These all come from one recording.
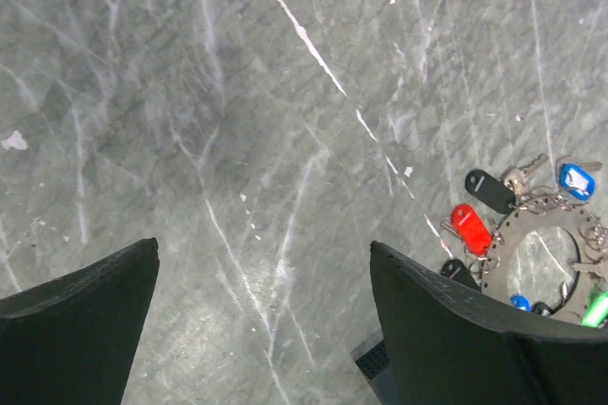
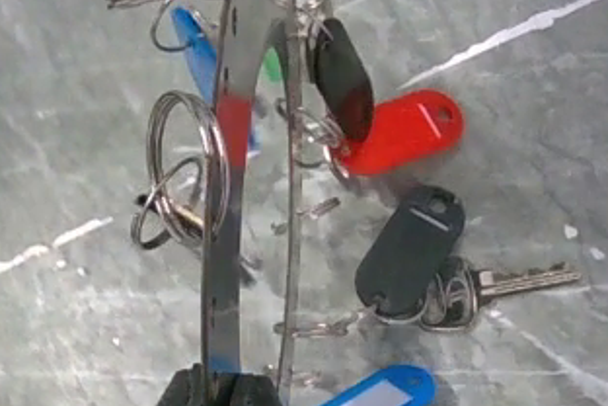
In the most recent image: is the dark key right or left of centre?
right
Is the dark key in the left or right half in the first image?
right
